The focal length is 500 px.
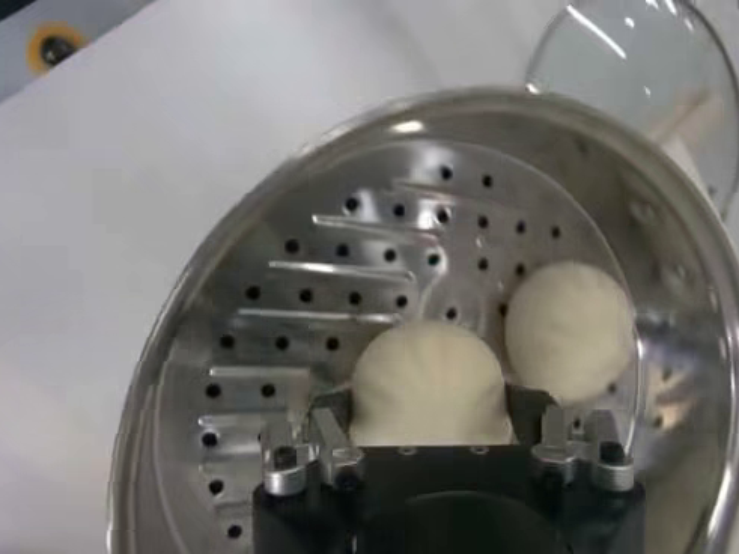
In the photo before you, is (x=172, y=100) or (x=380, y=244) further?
(x=172, y=100)

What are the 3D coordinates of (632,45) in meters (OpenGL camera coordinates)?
(0.260, 0.228, -0.470)

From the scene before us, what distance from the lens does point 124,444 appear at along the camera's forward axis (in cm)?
15.3

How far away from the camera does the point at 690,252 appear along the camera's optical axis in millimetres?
244

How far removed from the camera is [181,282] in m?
0.157

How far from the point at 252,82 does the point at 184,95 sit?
0.048 metres

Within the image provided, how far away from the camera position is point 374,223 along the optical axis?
0.250 meters

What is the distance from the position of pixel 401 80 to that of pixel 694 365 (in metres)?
0.297

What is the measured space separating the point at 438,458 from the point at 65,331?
11.54 inches

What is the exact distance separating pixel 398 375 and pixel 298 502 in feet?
0.300

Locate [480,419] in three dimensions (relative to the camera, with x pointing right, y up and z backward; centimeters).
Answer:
(5.1, -6.5, -22.1)

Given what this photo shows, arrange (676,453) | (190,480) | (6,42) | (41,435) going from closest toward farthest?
(190,480) < (676,453) < (41,435) < (6,42)

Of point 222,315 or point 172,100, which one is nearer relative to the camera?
point 222,315

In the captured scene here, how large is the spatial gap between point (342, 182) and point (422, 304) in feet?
0.246

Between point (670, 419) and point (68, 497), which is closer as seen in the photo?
point (670, 419)

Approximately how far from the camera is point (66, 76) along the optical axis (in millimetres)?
339

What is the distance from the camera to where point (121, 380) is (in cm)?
35.5

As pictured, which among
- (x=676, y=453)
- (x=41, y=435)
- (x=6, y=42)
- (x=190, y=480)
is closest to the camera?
(x=190, y=480)

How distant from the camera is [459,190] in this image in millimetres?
263

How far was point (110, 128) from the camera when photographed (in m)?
0.347

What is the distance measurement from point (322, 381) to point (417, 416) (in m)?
0.055

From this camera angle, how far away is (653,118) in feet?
1.574

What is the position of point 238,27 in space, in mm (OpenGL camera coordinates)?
(-94, 179, -367)
